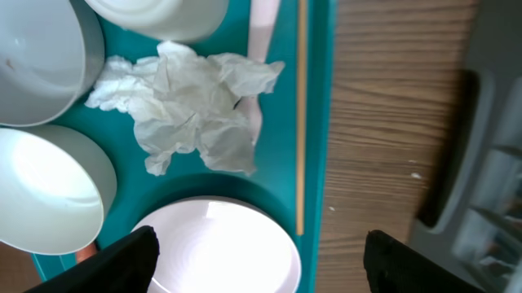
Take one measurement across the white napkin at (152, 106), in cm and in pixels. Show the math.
True size ≈ 12.4 cm
Edges: (89, 95), (247, 124)
Apparent size = sqrt((247 - 89)^2 + (124 - 95)^2) = 161 px
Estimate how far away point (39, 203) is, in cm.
25.4
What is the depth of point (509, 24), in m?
0.179
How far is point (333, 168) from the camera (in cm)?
25.7
